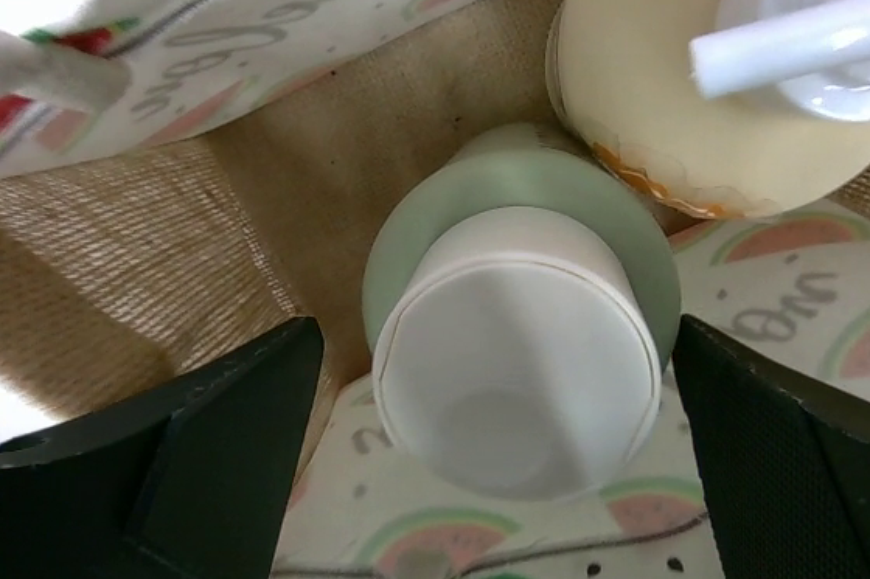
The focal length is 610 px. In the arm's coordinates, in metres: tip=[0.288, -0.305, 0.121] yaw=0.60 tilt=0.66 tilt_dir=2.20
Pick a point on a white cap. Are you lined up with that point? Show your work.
White cap: at (518, 368)
Spot straight below the gripper: (490, 332)
Error right in the image ≈ 0.006 m
Error up in the image ≈ 0.013 m, after correcting for the viewing angle (in raw pixels, the point is below the landing spot)
Image right, in the arm's axes = (cos(yaw), sin(yaw)) = (cos(0.60), sin(0.60)) = (0.825, 0.565)
Image up, in the arm's axes = (-sin(yaw), cos(yaw)) = (-0.565, 0.825)
Move = error right × image right + error up × image up = 0.006 × (0.825, 0.565) + 0.013 × (-0.565, 0.825) = (-0.002, 0.014) m
Target = tip + move = (0.288, -0.305) + (-0.002, 0.014) = (0.286, -0.291) m
Length of the move = √((-0.002)² + 0.014²) = 0.014 m
Lined up (within 0.02 m)? 0.014 < 0.02, so yes
